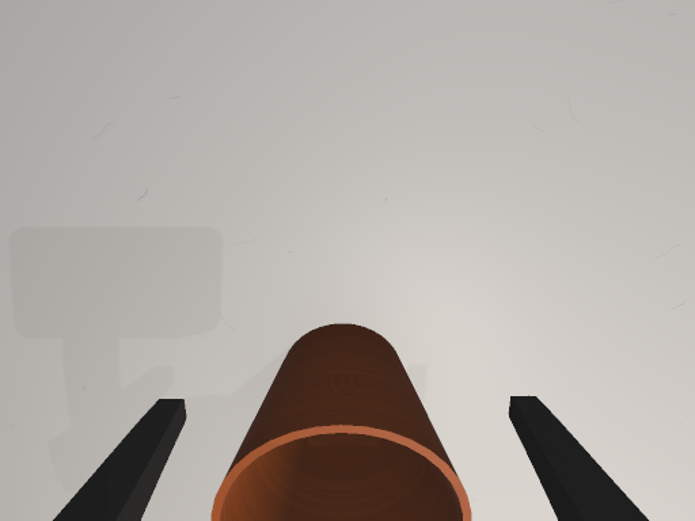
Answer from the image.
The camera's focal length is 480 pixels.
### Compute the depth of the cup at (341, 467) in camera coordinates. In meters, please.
0.231 m

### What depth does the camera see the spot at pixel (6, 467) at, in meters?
0.267 m

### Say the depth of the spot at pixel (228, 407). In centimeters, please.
25.3 cm

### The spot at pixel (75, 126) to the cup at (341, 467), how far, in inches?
7.6 in

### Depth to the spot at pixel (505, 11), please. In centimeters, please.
18.7 cm

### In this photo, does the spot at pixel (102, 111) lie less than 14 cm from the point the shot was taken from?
no

